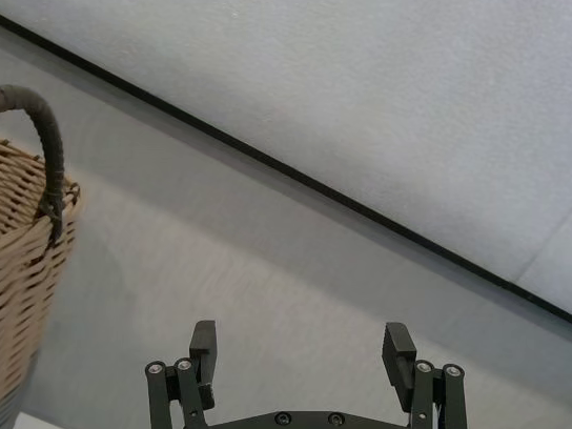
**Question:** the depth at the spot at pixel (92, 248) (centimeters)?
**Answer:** 55.5 cm

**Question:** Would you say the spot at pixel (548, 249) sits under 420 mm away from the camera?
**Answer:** no

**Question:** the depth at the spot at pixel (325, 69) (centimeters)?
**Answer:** 46.3 cm

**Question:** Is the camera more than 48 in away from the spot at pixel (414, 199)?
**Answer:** no

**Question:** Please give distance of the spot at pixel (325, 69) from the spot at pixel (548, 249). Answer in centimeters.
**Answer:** 36.6 cm

